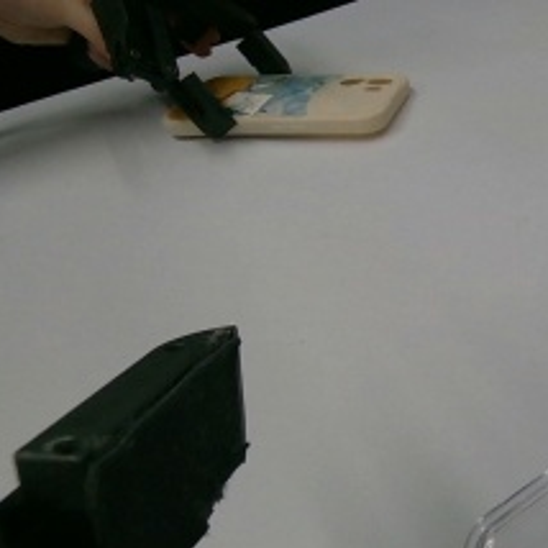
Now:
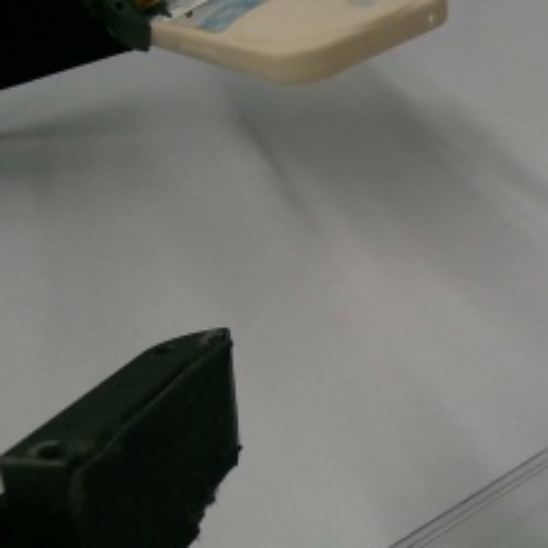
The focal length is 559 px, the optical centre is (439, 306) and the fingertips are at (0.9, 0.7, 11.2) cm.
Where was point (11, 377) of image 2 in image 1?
[7, 390]
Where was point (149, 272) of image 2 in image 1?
[148, 279]
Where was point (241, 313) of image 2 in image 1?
[245, 319]
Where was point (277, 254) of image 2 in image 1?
[284, 259]
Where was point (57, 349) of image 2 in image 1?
[56, 359]
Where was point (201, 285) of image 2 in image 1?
[203, 291]
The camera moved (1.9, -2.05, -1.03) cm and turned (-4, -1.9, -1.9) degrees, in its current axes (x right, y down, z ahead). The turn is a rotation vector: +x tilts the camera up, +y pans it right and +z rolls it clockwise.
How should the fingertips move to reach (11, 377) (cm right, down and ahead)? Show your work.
Match in image 1: (7, 390)
Lens distortion: small
With the camera's turn undone = (7, 390) rotated by (4, 1.9, 1.9) degrees = (37, 335)
Shift in y = 335 − 377 = -42 px
Pixels from centre = 335 − 306 = 29 px
Depth = (focal length × move down − pixels from centre × move ahead) ÷ shift = (559 × (-2.05) − 29 × (-1.03)) ÷ (-42) = (-1145.95 − (-29.87)) ÷ (-42) = -1116.08 ÷ (-42) = 26.6 cm
Right of the camera ≈ -20.6 cm
Down from the camera ≈ 3.4 cm
From the fingertips = (right, down, depth) − fingertips = (-20.6, 3.4, 26.6) − (0.9, 0.7, 11.2) = (-21.5, 2.7, 15.4) cm
Would the fingertips close on that exact spot? no
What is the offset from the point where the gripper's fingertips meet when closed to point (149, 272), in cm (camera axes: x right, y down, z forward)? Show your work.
Match in image 1: (148, 279)
Lens distortion: small
With the camera's turn undone = (148, 279) rotated by (4, 1.9, 1.9) degrees = (171, 231)
Shift in y = 231 − 272 = -41 px
Pixels from centre = 231 − 306 = -75 px
Depth = (focal length × move down − pixels from centre × move ahead) ÷ shift = (559 × (-2.05) − (-75) × (-1.03)) ÷ (-41) = (-1145.95 − 77.25) ÷ (-41) = -1223.2 ÷ (-41) = 29.8 cm
Right of the camera = (x − centre x) × depth ÷ focal length = (149 − 439) × 29.8 ÷ 559 = -15.5 cm
Down from the camera = (y − centre y) × depth ÷ focal length = (272 − 306) × 29.8 ÷ 559 = -1.8 cm
From the fingertips = (right, down, depth) − fingertips = (-15.5, -1.8, 29.8) − (0.9, 0.7, 11.2) = (-16.4, -2.5, 18.6) cm
Would the fingertips close on that exact spot? no
